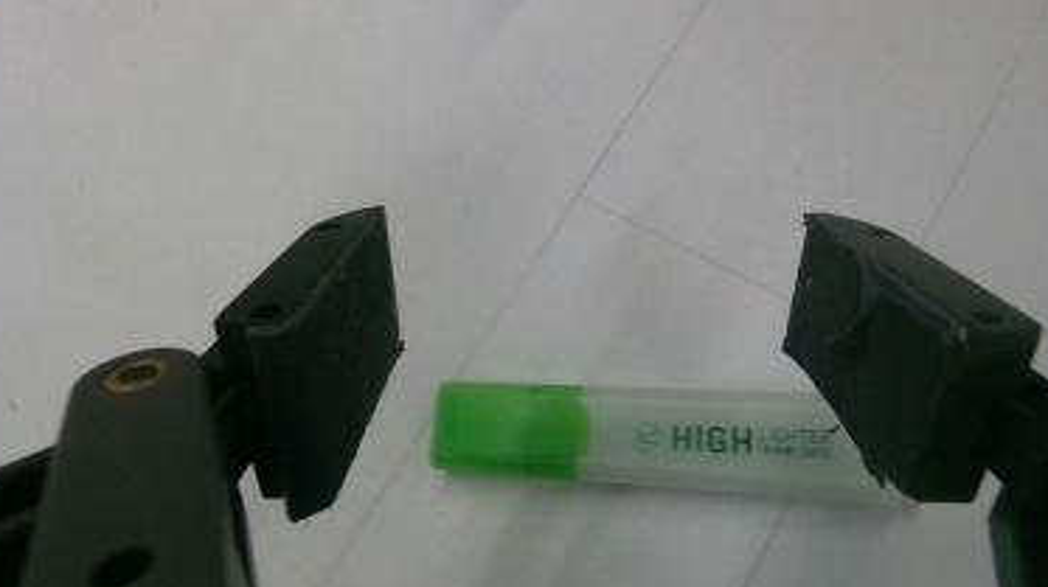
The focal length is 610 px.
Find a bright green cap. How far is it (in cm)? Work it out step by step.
Position in the image: (509, 428)
Edge pixels: (437, 427), (585, 431)
Size in pixels = √((585 - 437)² + (431 - 427)²) = 148 px
Real size ≈ 4.0 cm
Distance = focal length × real size / size in pixels = 610 × 4.0 / 148 = 16.5 cm
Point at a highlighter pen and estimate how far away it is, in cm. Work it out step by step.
Position in the image: (720, 442)
Edge pixels: (669, 488), (676, 390)
Size in pixels = √((676 - 669)² + (488 - 390)²) = 98 px
Real size ≈ 2.4 cm
Distance = focal length × real size / size in pixels = 610 × 2.4 / 98 = 14.9 cm
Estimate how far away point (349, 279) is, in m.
0.089
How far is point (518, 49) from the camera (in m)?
0.209
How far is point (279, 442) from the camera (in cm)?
7.9
